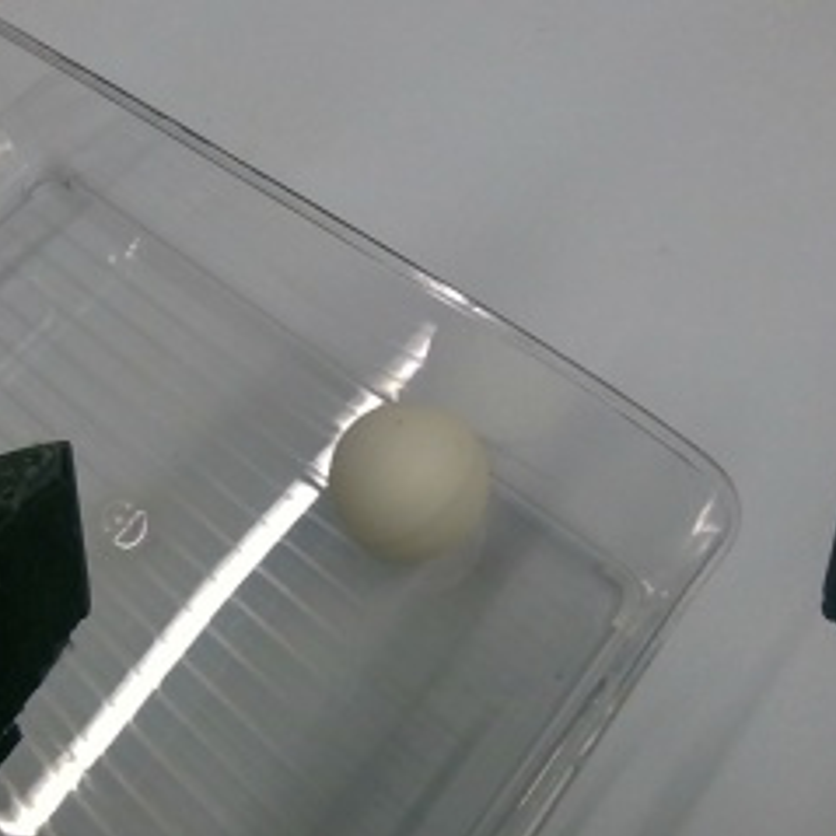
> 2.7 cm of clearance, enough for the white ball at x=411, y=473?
No.
